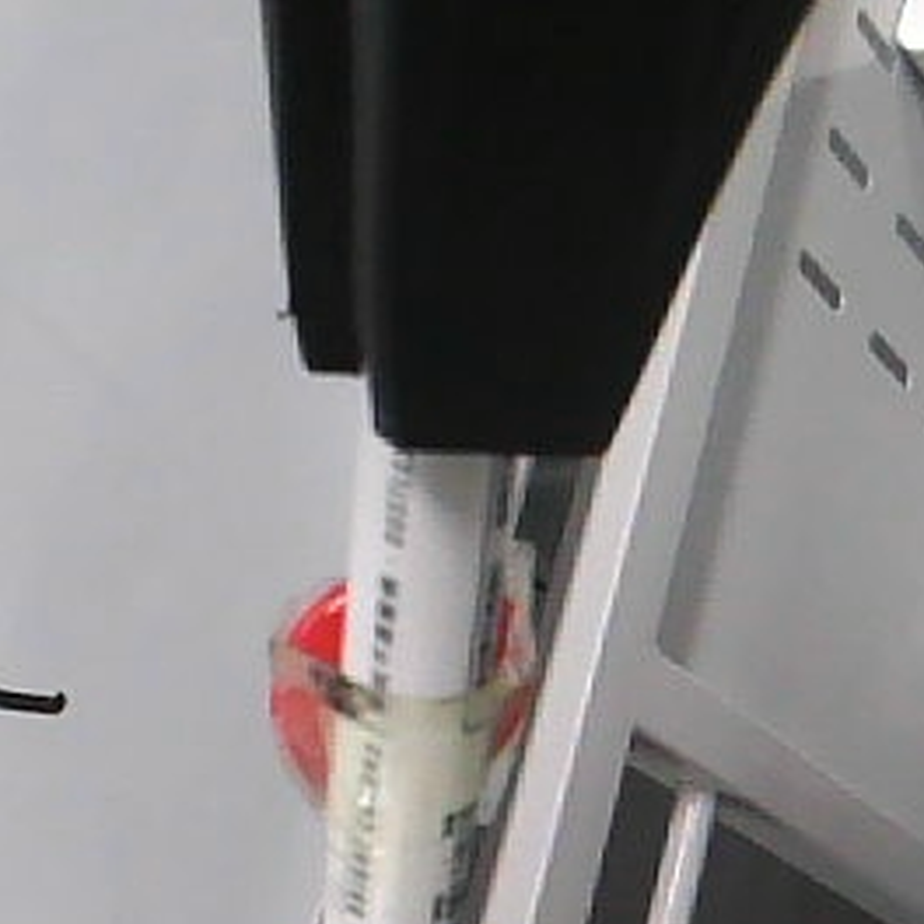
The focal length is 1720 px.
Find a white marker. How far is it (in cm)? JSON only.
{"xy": [428, 512], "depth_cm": 15.0}
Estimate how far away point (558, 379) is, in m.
0.14
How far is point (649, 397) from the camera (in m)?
0.40
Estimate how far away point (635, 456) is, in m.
0.40
